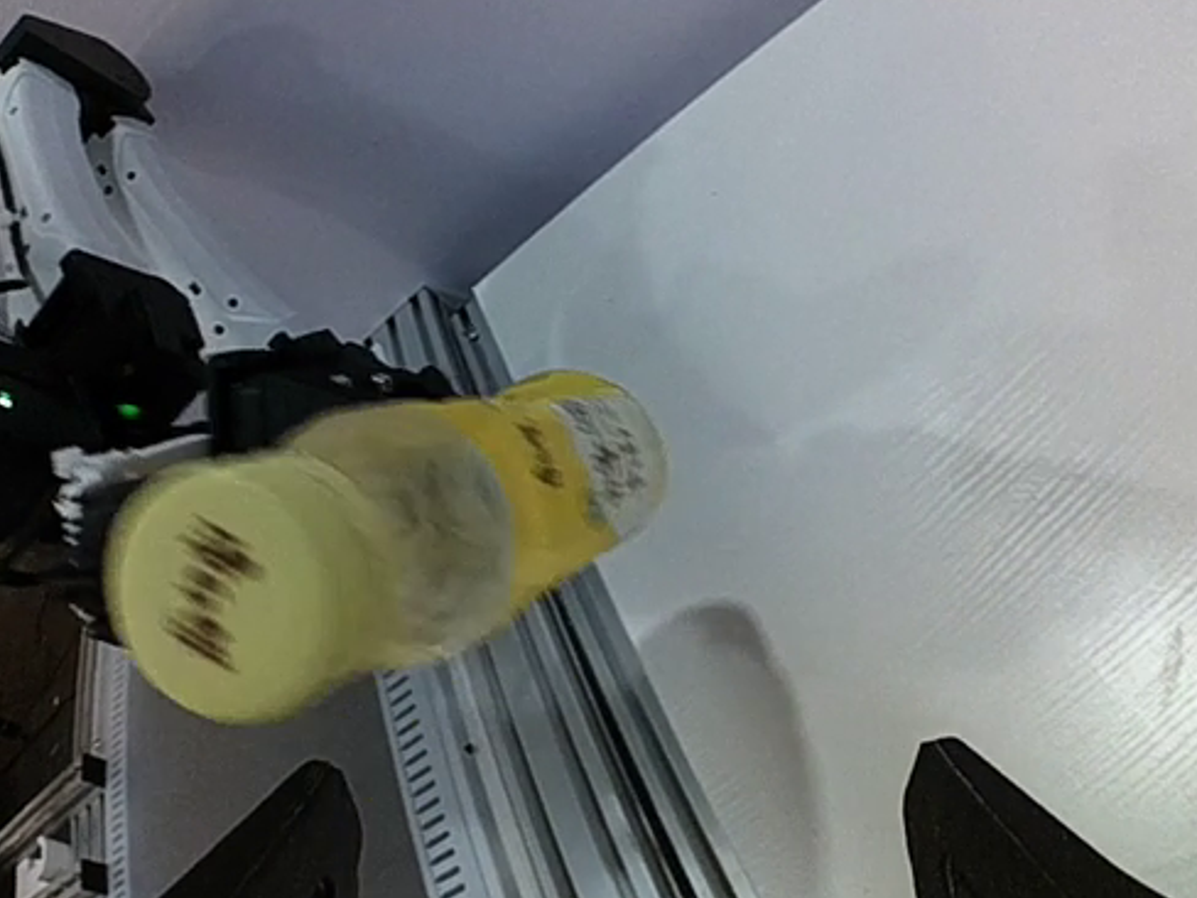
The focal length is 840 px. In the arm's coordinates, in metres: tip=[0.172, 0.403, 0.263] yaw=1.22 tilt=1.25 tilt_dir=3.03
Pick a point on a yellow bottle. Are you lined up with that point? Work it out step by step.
Yellow bottle: pixel (273, 575)
Where the gripper would land if lowered straight down: (1003, 867)
Offset right in the image ≈ -0.014 m
Offset up in the image ≈ 0.016 m
Image right, in the arm's axes = (cos(yaw), sin(yaw)) = (cos(1.22), sin(1.22)) = (0.344, 0.939)
Image up, in the arm's axes = (-sin(yaw), cos(yaw)) = (-0.939, 0.344)
Move = offset right × image right + offset up × image up = -0.014 × (0.344, 0.939) + 0.016 × (-0.939, 0.344) = (-0.020, -0.008) m
New position = tip + move = (0.172, 0.403) + (-0.020, -0.008) = (0.152, 0.395) m
Distance to move = √((-0.020)² + (-0.008)²) = 0.022 m
Lined up (within 0.02 m)? 0.022 ≥ 0.02, so no
